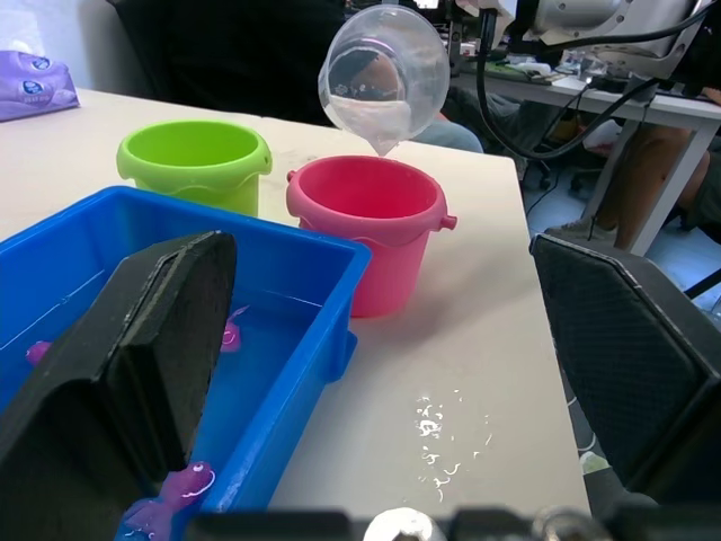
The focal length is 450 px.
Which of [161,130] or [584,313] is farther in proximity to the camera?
[161,130]

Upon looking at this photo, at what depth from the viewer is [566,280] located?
86 millimetres

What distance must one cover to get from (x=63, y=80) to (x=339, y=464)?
698 millimetres

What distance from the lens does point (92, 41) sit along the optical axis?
0.815 m

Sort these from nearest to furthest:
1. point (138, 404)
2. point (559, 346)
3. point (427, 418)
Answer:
1. point (138, 404)
2. point (559, 346)
3. point (427, 418)

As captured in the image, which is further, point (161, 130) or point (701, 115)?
point (701, 115)

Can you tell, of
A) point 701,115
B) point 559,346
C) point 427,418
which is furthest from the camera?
point 701,115

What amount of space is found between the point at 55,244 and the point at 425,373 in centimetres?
25.2

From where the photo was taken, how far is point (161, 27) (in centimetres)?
91.2

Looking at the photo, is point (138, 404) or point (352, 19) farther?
point (352, 19)

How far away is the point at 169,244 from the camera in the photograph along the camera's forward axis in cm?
7.8

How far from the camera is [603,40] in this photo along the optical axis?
32.6 cm

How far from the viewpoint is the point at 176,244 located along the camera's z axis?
0.257ft

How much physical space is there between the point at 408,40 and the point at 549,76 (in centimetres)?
92.8

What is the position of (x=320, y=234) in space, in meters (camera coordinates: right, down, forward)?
(-0.025, -0.020, 0.285)

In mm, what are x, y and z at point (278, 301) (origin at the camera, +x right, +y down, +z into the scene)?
(-57, 24, 313)

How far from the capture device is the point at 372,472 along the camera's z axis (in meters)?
0.238

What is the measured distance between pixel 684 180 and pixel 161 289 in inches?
54.20

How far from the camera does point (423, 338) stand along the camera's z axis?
1.088 ft

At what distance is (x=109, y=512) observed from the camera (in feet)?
0.204

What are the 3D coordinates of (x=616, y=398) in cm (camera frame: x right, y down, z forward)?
(4.1, 2.1, 7.0)

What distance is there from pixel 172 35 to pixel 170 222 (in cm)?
80.6

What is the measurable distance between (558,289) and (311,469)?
0.192 meters
